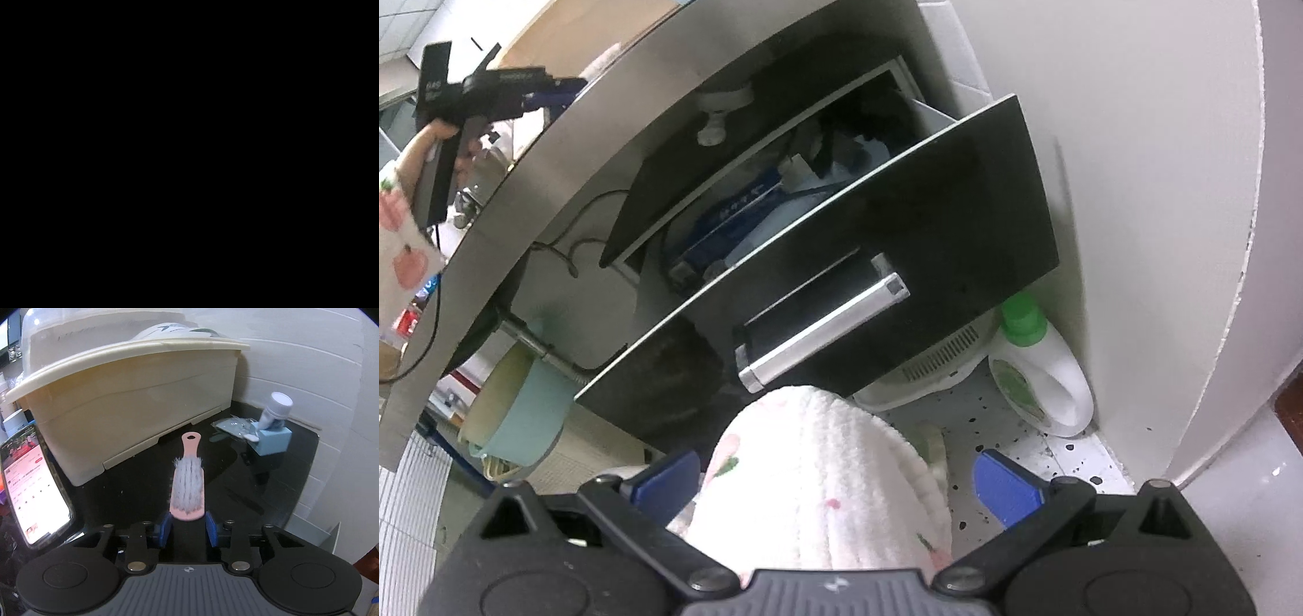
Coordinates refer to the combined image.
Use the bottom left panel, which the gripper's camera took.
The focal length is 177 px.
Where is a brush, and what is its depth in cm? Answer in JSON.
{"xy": [188, 483], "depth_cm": 19.2}
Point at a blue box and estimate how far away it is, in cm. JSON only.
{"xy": [272, 441], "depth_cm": 23.2}
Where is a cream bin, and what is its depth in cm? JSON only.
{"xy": [133, 403], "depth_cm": 20.1}
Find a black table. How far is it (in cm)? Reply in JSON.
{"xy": [133, 493], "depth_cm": 19.7}
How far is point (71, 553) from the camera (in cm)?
5.9
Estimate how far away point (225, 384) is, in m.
0.326
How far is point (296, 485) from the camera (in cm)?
19.9
